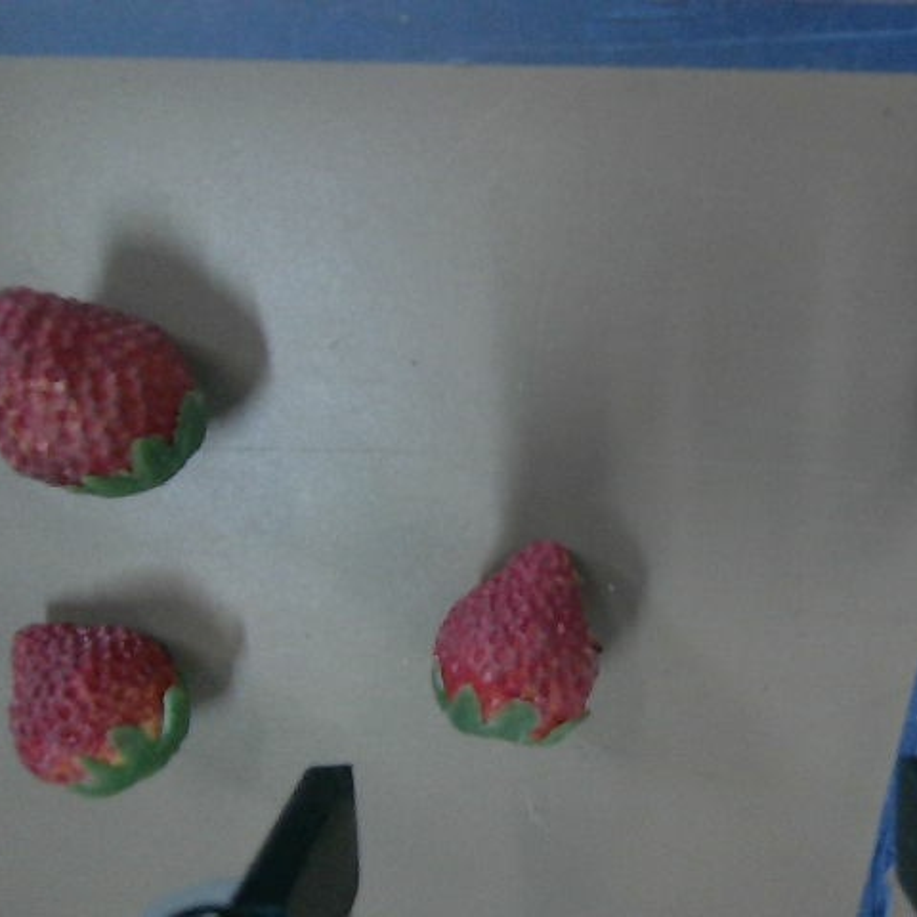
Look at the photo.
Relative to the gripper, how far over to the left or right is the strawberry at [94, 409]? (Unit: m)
0.083 m to the left
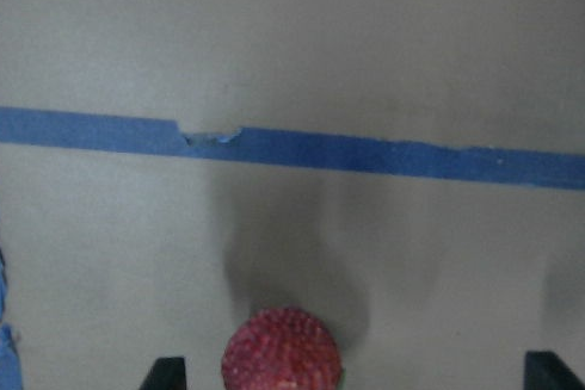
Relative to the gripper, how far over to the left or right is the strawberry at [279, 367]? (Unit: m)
0.019 m to the left
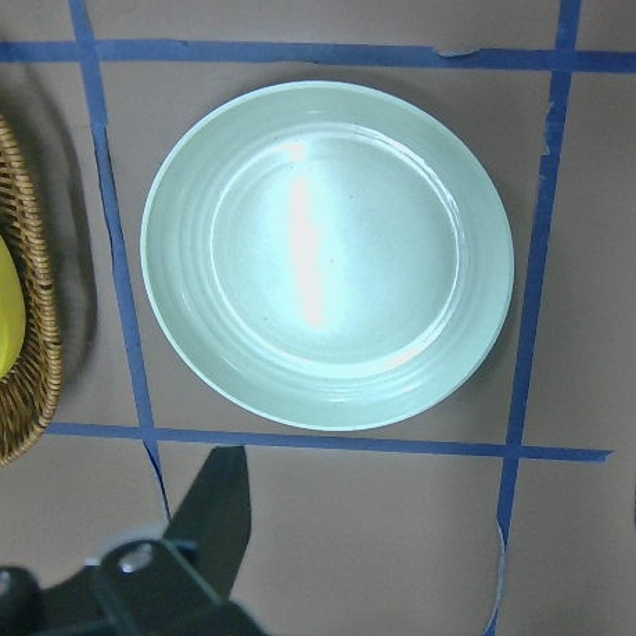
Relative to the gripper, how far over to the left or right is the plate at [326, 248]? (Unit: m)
0.054 m to the left
